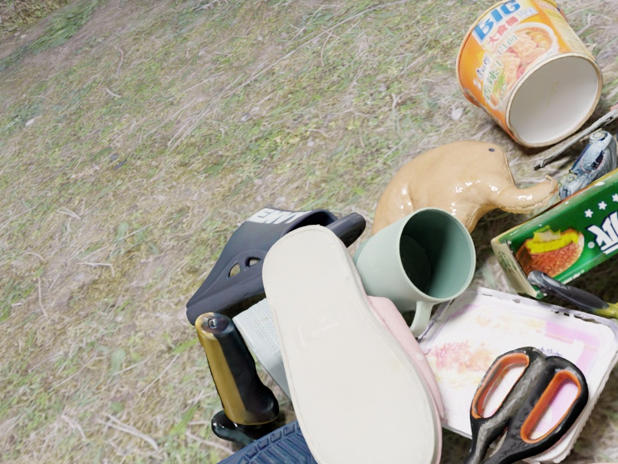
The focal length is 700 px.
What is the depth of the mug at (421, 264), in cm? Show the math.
Edge pixels: (453, 215), (373, 296)
Actual size across the line of sight ≈ 10.5 cm
Apparent size = √((453 - 373)² + (296 - 215)²) = 114 px
Depth = focal length · actual size / apparent size = 700 · 10.5 / 114 = 64.5 cm
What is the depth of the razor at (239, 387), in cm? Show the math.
Edge pixels: (195, 319), (261, 437)
Actual size across the line of sight ≈ 12.5 cm
Apparent size = √((261 - 195)² + (437 - 319)²) = 135 px
Depth = focal length · actual size / apparent size = 700 · 12.5 / 135 = 64.8 cm
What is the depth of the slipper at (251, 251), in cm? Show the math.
Edge pixels: (187, 319), (360, 214)
Actual size across the line of sight ≈ 22.0 cm
Apparent size = √((360 - 187)² + (319 - 214)²) = 202 px
Depth = focal length · actual size / apparent size = 700 · 22.0 / 202 = 76.2 cm
